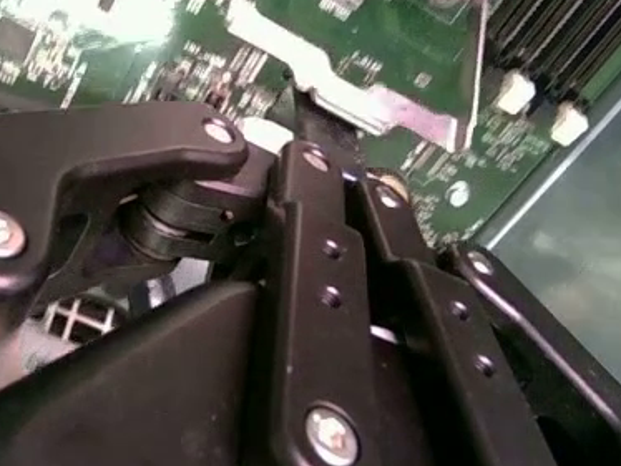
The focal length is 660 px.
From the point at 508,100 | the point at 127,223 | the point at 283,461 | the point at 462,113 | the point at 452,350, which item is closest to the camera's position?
the point at 283,461

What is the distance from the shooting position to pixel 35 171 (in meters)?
0.081

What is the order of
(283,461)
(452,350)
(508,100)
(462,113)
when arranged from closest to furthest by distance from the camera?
(283,461) → (452,350) → (508,100) → (462,113)

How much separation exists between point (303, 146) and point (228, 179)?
0.75 inches

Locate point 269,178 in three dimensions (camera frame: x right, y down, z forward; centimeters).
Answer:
(-0.7, -1.0, 12.0)

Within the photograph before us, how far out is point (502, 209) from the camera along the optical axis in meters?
0.229

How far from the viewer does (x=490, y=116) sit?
20.9 cm

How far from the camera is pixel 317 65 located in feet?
0.551

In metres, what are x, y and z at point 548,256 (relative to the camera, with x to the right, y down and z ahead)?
(0.071, 0.007, 0.205)

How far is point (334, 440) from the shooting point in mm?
65

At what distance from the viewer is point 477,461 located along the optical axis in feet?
0.242

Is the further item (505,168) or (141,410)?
(505,168)

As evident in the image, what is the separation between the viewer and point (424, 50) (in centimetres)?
19.3

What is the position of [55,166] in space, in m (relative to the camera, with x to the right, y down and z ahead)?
(-0.033, -0.009, 0.083)

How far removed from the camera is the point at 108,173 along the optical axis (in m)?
0.090

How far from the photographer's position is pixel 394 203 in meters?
0.128

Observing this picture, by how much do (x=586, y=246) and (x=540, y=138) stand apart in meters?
0.040

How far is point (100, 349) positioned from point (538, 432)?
5.1 centimetres

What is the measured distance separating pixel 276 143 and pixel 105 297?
126 mm

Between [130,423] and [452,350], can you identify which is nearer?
[130,423]

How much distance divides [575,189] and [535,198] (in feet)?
0.051

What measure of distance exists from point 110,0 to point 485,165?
0.420 feet

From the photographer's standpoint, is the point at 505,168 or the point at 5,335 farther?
the point at 505,168
